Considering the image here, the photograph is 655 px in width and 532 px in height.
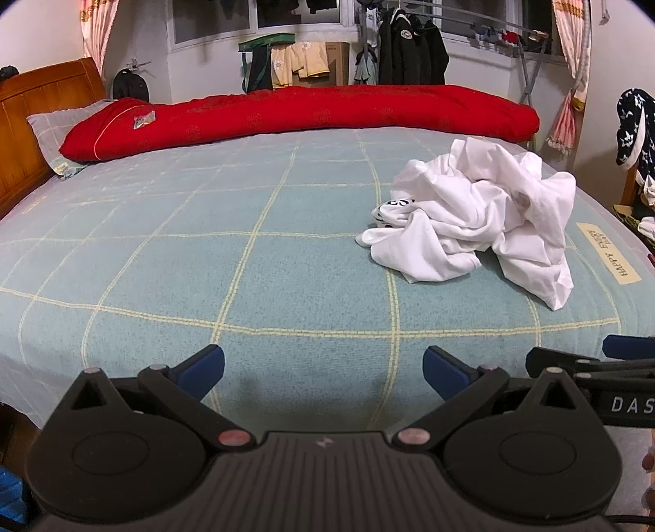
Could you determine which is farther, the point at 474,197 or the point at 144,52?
the point at 144,52

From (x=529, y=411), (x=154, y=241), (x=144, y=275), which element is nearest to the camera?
(x=529, y=411)

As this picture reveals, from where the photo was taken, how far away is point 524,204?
0.248m

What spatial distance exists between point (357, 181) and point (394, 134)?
0.398 m

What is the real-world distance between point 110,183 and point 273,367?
718mm

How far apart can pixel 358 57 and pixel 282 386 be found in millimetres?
2301

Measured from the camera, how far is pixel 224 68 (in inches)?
81.74

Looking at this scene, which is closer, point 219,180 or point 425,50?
point 219,180

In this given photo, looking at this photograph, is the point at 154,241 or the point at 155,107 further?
the point at 155,107

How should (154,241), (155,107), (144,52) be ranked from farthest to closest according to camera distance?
1. (144,52)
2. (155,107)
3. (154,241)

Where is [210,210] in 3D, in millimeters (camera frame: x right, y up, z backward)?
(-176, 100, -436)

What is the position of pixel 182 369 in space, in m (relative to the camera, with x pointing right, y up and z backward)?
(-0.056, -0.037, -0.105)

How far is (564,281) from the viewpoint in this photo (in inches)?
11.21

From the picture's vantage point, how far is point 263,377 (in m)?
0.233

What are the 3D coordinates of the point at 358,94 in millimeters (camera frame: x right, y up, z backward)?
(102, 568, -835)

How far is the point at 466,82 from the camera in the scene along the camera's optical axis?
209.8 centimetres

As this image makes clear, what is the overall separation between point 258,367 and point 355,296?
0.112m

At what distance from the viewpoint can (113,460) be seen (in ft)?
0.139

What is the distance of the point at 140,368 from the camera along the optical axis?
22.7cm

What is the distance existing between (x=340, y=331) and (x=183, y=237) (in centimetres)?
25.3

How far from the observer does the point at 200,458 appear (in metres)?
0.050

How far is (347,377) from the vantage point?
0.234m

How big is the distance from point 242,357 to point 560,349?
0.999ft
